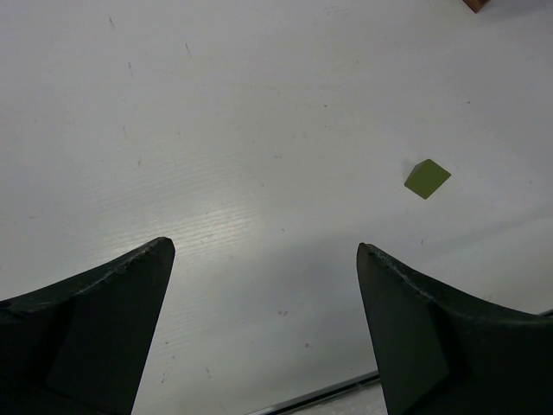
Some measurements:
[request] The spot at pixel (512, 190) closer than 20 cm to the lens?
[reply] No
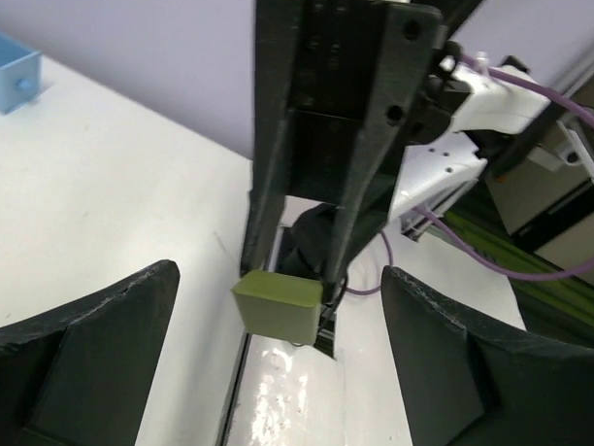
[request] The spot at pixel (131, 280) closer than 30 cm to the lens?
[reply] Yes
